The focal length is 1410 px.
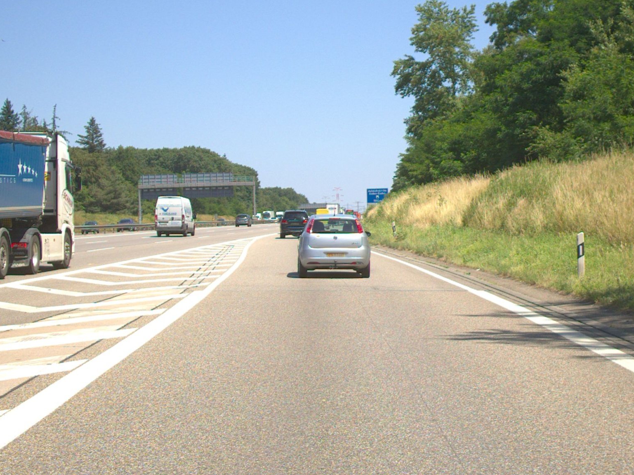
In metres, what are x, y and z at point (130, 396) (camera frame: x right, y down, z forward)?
(-1.56, 1.33, 11.89)

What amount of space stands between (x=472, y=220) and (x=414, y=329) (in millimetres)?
37683

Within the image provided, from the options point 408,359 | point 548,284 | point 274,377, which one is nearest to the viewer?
point 274,377

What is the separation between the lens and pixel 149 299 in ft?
82.9

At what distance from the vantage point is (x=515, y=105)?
75743mm

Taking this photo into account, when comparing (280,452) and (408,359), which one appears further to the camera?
(408,359)

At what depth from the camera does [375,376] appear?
523 inches

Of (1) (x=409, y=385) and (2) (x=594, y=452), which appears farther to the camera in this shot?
(1) (x=409, y=385)

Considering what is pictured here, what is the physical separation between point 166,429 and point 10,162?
22.6 metres

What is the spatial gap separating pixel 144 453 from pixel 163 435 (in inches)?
28.6

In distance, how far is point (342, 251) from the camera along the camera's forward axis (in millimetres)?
31251

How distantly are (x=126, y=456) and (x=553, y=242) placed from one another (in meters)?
27.6

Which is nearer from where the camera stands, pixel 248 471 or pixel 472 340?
pixel 248 471

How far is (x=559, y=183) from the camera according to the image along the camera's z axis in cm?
4437

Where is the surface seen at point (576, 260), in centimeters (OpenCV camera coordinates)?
(553, 49, 3001)

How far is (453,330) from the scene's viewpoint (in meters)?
18.7

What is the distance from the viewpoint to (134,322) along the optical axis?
19.7 m

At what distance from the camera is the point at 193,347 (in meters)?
16.3

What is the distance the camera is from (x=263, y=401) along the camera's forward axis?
11667mm

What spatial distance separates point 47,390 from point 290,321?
801cm

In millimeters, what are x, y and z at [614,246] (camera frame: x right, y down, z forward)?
(6355, 198, 30049)

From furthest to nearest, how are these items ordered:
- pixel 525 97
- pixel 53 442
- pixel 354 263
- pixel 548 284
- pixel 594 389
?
pixel 525 97
pixel 354 263
pixel 548 284
pixel 594 389
pixel 53 442

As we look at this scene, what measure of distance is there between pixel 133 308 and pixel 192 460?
14028 millimetres
